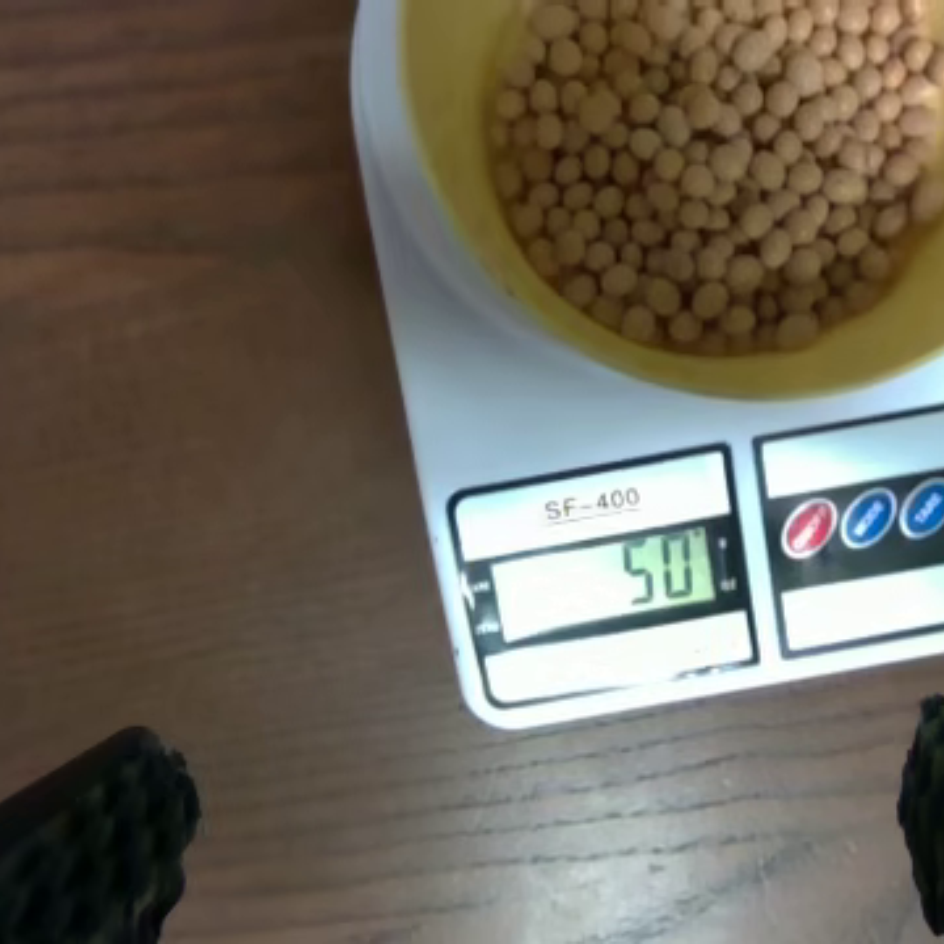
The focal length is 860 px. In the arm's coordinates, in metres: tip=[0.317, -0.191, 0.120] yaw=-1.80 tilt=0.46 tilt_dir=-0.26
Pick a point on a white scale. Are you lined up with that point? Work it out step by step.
White scale: pixel (698, 546)
Where the gripper would land: (533, 616)
Offset right in the picture ≈ 0.039 m
Offset up in the picture ≈ 0.017 m
Picture right, in the arm's axes = (cos(yaw), sin(yaw)) = (cos(-1.80), sin(-1.80)) = (-0.227, -0.974)
Picture up, in the arm's axes = (-sin(yaw), cos(yaw)) = (0.974, -0.227)
Move = offset right × picture right + offset up × picture up = 0.039 × (-0.227, -0.974) + 0.017 × (0.974, -0.227) = (0.008, -0.042) m
Target = tip + move = (0.317, -0.191) + (0.008, -0.042) = (0.325, -0.233) m
Length of the move = √(0.008² + (-0.042)²) = 0.043 m
Lined up (within 0.02 m)? 0.043 ≥ 0.02, so no
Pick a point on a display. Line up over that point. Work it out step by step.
Display: pixel (622, 578)
Where the gripper would land: (533, 616)
Offset right in the picture ≈ 0.021 m
Offset up in the picture ≈ 0.010 m
Picture right, in the arm's axes = (cos(yaw), sin(yaw)) = (cos(-1.80), sin(-1.80)) = (-0.227, -0.974)
Picture up, in the arm's axes = (-sin(yaw), cos(yaw)) = (0.974, -0.227)
Move = offset right × picture right + offset up × picture up = 0.021 × (-0.227, -0.974) + 0.010 × (0.974, -0.227) = (0.005, -0.023) m
Target = tip + move = (0.317, -0.191) + (0.005, -0.023) = (0.322, -0.214) m
Length of the move = √(0.005² + (-0.023)²) = 0.024 m
Lined up before the move (within 0.02 m)? 0.024 ≥ 0.02, so no
